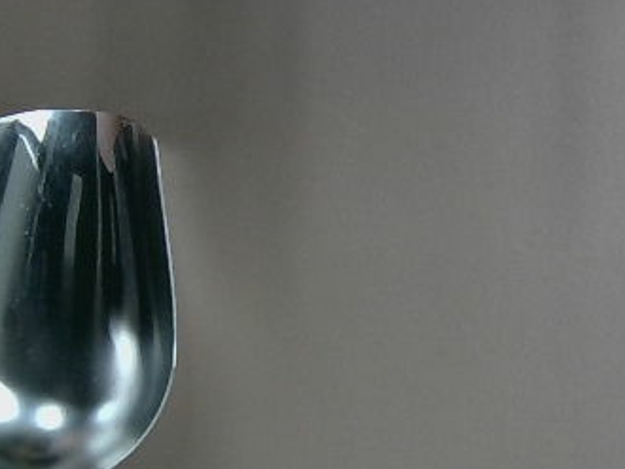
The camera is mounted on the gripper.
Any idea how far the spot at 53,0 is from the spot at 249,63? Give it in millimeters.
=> 83 millimeters
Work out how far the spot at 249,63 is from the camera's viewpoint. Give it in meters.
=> 0.368 meters
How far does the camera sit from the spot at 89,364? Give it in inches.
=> 13.4 inches
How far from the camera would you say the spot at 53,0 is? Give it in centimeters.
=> 37.1 centimeters
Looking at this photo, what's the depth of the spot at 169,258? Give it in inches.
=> 13.7 inches
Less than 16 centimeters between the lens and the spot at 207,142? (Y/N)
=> N
